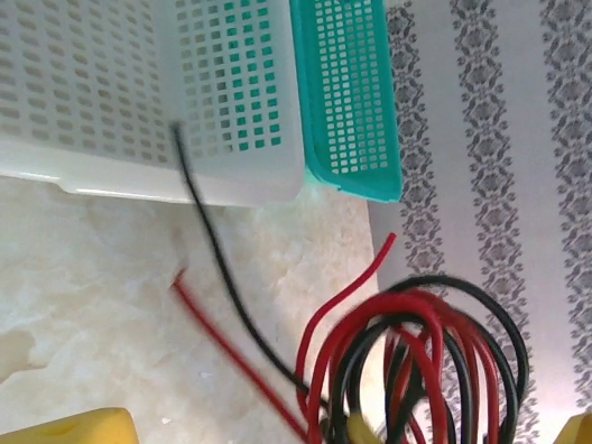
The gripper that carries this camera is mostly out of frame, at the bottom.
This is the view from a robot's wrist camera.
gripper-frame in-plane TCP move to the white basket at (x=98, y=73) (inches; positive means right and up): (-7.1, 2.5)
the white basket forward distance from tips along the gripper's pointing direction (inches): 10.4
